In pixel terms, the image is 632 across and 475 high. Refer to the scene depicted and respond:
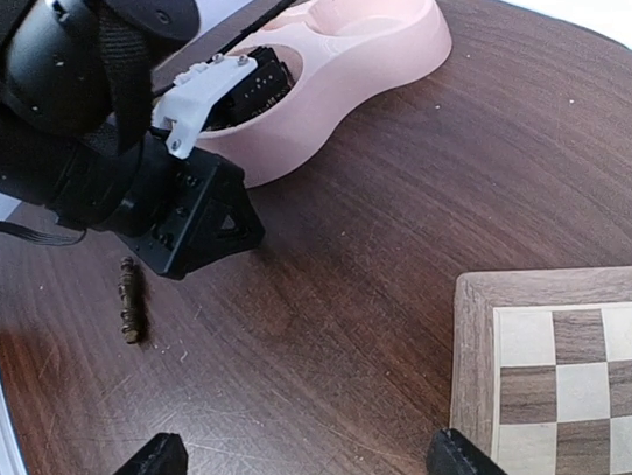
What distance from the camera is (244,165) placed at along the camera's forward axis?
0.312 meters

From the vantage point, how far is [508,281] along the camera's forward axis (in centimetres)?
20.2

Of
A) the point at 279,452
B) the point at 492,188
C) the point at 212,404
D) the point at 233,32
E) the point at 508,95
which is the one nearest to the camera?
the point at 279,452

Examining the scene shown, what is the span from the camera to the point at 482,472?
68 mm

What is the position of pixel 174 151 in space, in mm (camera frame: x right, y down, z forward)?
(-74, -46, 196)

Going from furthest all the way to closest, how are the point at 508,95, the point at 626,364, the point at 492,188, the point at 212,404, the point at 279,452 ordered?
the point at 508,95 > the point at 492,188 > the point at 212,404 > the point at 279,452 > the point at 626,364

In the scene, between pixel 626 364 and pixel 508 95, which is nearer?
pixel 626 364

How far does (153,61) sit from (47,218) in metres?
0.413

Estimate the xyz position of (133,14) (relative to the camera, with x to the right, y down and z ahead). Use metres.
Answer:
(-0.052, -0.065, 0.093)

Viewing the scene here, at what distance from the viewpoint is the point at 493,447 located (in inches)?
6.32

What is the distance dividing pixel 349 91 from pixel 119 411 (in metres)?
0.322

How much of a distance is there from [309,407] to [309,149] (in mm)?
201

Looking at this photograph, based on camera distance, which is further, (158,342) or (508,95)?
(508,95)

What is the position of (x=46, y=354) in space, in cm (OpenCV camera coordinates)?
(-25.4, 11.0, 30.2)

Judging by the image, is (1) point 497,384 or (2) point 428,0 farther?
(2) point 428,0

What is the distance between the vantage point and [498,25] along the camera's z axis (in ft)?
1.179

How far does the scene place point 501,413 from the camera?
0.168 m

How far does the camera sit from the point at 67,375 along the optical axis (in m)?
0.283

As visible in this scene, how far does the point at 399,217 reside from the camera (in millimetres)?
273

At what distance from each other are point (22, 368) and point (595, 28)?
27.95 inches

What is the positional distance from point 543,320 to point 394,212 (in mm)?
128

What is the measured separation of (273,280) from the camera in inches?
10.84
